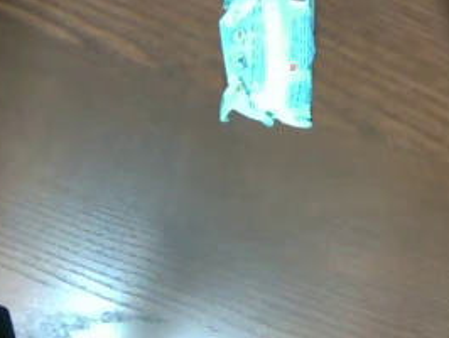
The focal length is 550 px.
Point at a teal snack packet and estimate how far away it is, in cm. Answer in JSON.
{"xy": [269, 0], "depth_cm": 38.4}
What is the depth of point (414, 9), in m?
0.436
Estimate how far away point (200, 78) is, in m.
0.422
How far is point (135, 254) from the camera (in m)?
0.421
